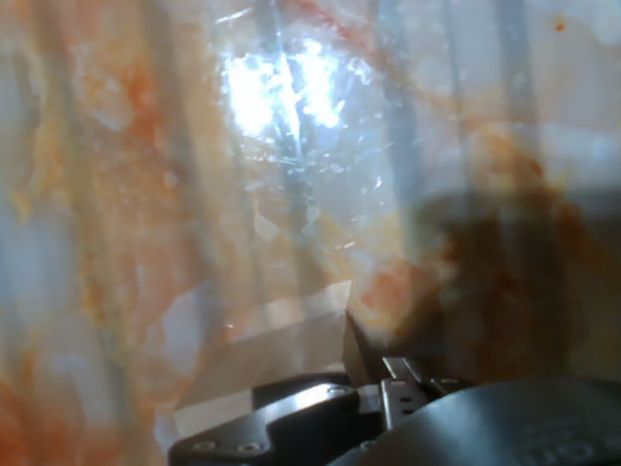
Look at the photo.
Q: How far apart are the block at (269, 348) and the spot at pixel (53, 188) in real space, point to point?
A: Somewhere around 0.114 metres.
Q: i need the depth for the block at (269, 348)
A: Roughly 0.232 metres.
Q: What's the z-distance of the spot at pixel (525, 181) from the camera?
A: Maybe 0.230 metres.
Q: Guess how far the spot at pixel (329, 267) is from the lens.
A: 0.241 metres or so.
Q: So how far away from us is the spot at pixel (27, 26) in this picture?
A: The camera is 0.238 metres from the spot at pixel (27, 26).
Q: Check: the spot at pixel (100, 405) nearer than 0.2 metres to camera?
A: no
